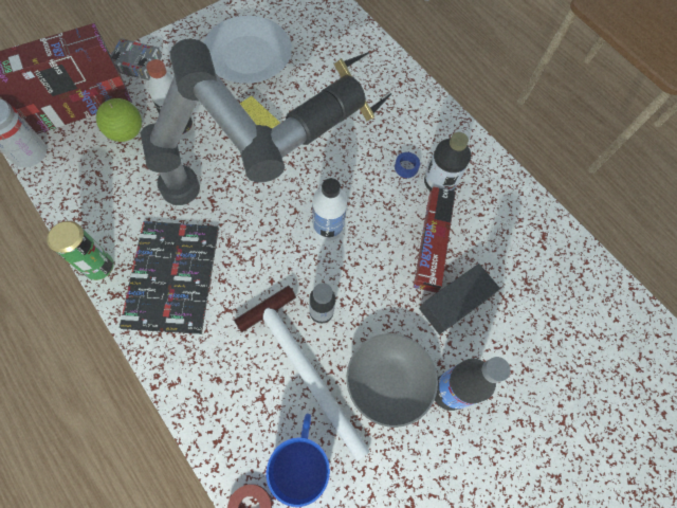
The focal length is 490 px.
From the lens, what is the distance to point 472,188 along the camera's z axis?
96.7 cm

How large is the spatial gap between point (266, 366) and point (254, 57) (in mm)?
662

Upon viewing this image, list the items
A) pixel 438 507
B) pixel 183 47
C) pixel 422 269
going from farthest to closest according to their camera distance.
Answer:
1. pixel 422 269
2. pixel 438 507
3. pixel 183 47

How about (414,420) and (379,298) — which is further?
(379,298)

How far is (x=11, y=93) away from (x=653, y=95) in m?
2.18

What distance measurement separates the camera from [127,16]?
6.558 ft

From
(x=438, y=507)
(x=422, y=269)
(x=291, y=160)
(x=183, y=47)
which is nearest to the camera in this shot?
(x=183, y=47)

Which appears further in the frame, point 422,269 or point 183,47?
point 422,269

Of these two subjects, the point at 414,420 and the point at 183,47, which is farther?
the point at 414,420

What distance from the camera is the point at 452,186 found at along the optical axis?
0.93 meters

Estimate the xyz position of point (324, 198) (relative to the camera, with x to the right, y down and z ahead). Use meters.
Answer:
(-0.023, -0.090, 0.797)

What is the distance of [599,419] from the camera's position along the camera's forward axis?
81.0cm

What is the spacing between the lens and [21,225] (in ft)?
5.34

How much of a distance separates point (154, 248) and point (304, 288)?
276 millimetres

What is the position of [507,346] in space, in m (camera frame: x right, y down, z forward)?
(0.292, 0.160, 0.850)

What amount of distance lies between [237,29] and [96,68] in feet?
1.07

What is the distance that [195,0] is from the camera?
2.05 meters

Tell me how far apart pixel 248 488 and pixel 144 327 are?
0.31 metres

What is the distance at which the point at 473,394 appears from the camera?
66.3cm

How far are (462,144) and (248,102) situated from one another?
0.44 m

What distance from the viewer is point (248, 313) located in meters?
0.82

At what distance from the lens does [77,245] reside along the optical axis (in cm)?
74.3

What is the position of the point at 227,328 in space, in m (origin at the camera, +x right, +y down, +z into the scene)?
(-0.189, 0.127, 0.838)
